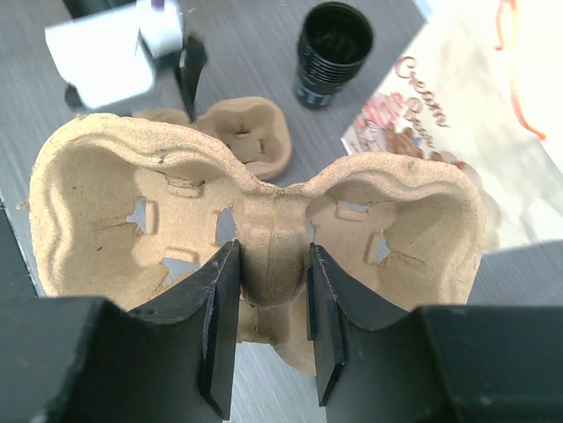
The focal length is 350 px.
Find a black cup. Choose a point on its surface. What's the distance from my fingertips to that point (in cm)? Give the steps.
Where the fingertips would meet: at (276, 252), depth ≈ 14.9 cm
Black cup: at (335, 43), depth ≈ 46.8 cm
Forward = object depth - fingertip depth = 46.8 - 14.9 = 31.9 cm
Right of the fingertips ≈ 7.5 cm
Down from the fingertips ≈ -24.6 cm
Total distance = √(forward² + right² + down²) = √(31.9² + 7.5² + (-24.6)²) = 41.0 cm
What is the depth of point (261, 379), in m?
0.427
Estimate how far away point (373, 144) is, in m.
0.444
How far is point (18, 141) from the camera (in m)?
0.448
